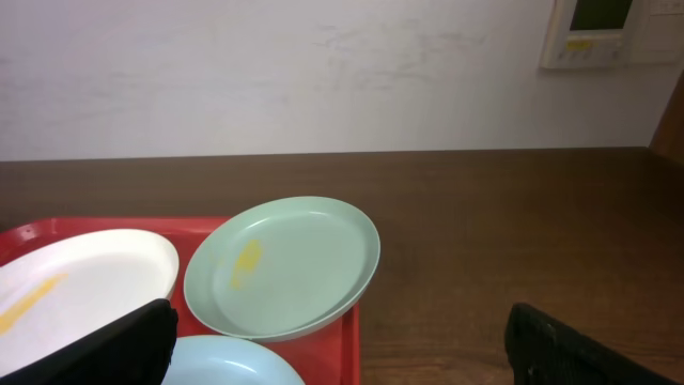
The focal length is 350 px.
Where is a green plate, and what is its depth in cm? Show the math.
Location: (281, 267)
Edges: (193, 314), (372, 224)
Apparent span = √((372 - 193)² + (314 - 224)²) = 200 px
Physical span ≈ 18.5 cm
Depth = focal length · physical span / apparent span = 350 · 18.5 / 200 = 32.4 cm
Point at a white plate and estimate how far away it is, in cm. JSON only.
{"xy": [79, 282], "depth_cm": 34.4}
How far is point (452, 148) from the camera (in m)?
0.637
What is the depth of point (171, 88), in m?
0.575
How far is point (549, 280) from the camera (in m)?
0.340
